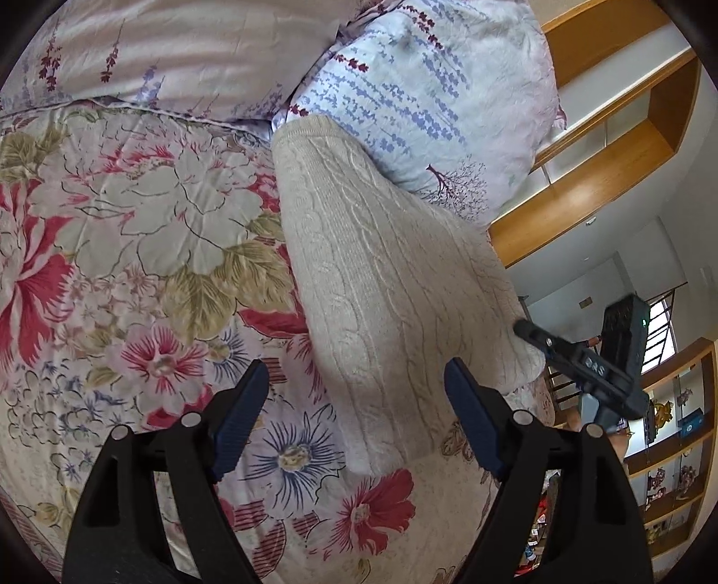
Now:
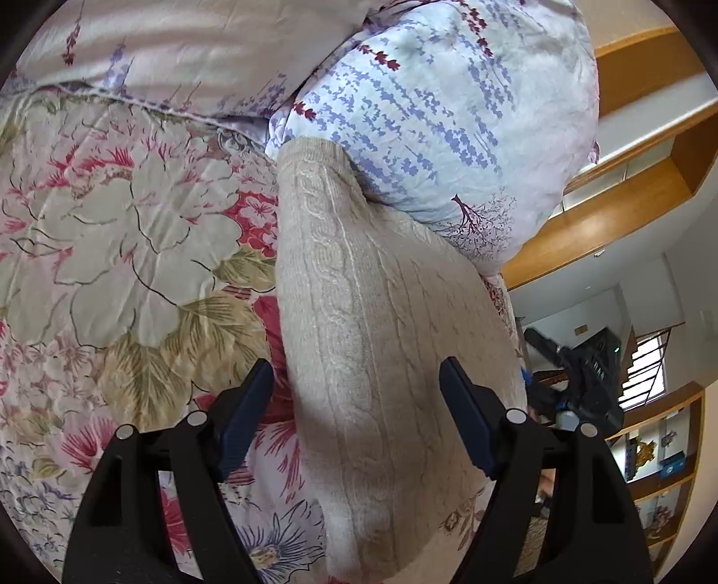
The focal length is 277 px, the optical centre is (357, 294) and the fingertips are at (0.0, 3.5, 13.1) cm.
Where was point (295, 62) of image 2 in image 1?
[288, 74]
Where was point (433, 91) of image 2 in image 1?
[397, 84]
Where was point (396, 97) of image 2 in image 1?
[368, 92]
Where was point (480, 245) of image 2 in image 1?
[459, 208]
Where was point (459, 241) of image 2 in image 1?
[440, 206]
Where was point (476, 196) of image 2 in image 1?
[447, 164]
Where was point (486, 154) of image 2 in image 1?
[449, 128]
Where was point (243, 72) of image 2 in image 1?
[250, 84]
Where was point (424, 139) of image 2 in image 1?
[395, 122]
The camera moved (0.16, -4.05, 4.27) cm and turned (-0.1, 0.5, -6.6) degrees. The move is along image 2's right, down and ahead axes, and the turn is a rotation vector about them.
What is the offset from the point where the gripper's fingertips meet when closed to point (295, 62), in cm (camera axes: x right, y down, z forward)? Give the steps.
Match in image 1: (288, 74)
Lens distortion: too large to triangulate
Depth by eye ≈ 13.1 cm
Right of the camera ≈ -4.1 cm
Down from the camera ≈ -15.2 cm
Offset = (right, down, depth) − fingertips = (-4.1, -15.2, 13.1) − (0.0, 3.5, 13.1) = (-4.1, -18.7, 0.0) cm
Between the fingers? no
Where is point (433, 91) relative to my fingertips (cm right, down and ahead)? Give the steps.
Match in image 1: (397, 84)
Lens distortion: too large to triangulate
Depth by eye ≈ 15.7 cm
Right of the camera ≈ 5.5 cm
Down from the camera ≈ -14.8 cm
Offset = (right, down, depth) − fingertips = (5.5, -14.8, 15.7) − (0.0, 3.5, 13.1) = (5.5, -18.3, 2.6) cm
Between the fingers? no
